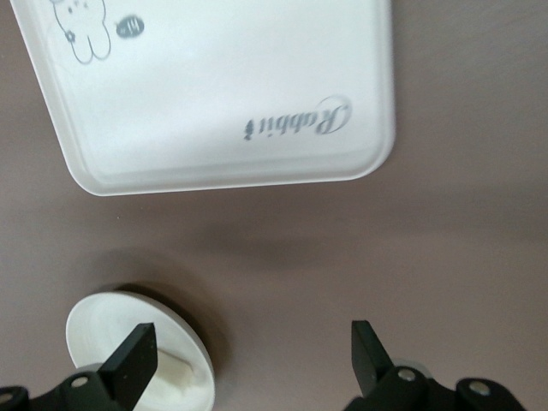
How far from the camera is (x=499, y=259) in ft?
0.830

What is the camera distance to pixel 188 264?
1.114ft

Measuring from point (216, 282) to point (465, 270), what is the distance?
227 millimetres

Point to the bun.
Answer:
(176, 374)

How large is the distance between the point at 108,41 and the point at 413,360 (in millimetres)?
391

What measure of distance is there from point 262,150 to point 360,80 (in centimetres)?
9.2

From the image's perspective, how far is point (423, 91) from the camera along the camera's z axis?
0.230 metres

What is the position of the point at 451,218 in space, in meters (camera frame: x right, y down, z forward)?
(0.135, 0.009, 0.253)

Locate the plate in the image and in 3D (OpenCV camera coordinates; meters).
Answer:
(103,320), at (-0.205, 0.135, 0.389)

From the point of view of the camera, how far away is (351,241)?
11.12 inches

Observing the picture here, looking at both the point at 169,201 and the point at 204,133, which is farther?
the point at 169,201

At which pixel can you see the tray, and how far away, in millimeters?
(223, 93), 266 millimeters

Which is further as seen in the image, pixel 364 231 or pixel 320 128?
pixel 364 231

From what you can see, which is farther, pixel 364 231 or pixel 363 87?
pixel 364 231

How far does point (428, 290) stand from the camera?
0.277 metres

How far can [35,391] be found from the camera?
510 millimetres

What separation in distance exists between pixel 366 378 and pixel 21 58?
39.0 cm

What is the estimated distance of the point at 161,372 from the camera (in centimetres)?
38.0

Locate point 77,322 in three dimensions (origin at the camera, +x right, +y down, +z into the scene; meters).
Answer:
(-0.233, 0.135, 0.384)

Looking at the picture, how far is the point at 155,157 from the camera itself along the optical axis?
0.996 ft
